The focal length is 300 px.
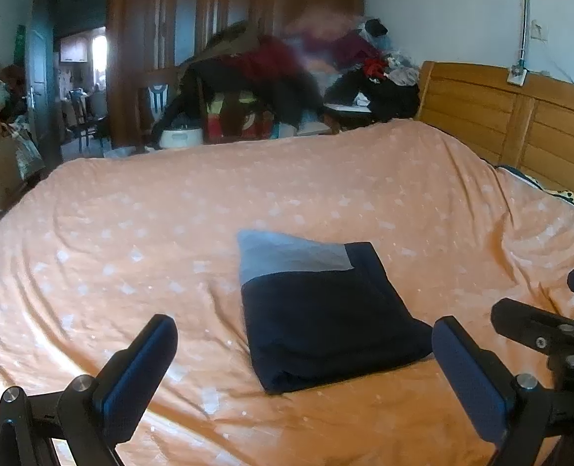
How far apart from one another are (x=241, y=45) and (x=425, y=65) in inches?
40.31

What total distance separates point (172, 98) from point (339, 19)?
45.32 inches

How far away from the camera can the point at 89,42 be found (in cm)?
318.1

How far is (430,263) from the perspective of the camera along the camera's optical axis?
613 mm

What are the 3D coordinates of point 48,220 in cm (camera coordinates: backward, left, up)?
(-72.6, 72.8, 3.7)

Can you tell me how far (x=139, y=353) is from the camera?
0.09 m

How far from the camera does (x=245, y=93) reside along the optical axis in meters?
1.64

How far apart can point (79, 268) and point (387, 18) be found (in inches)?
83.31

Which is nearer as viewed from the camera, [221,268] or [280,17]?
[221,268]

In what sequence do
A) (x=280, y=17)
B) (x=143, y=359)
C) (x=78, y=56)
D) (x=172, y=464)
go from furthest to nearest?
1. (x=78, y=56)
2. (x=280, y=17)
3. (x=172, y=464)
4. (x=143, y=359)

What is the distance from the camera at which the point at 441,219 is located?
75.4 cm

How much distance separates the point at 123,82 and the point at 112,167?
1104mm

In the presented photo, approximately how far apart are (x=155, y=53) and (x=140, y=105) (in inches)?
15.25

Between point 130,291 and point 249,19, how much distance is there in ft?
6.53

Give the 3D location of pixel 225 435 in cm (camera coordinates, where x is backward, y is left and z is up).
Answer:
(-30.3, 7.7, -23.9)

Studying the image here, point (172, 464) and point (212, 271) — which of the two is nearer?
point (172, 464)

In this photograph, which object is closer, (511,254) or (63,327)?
(63,327)

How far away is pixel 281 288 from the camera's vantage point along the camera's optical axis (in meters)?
0.50

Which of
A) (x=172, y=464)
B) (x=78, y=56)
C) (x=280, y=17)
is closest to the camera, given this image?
(x=172, y=464)

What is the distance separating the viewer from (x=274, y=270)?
544 millimetres

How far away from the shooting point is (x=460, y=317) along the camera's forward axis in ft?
1.53

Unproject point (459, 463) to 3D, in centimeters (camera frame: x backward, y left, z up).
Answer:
(-24.4, -19.8, -27.6)

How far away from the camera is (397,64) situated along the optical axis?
148.1cm
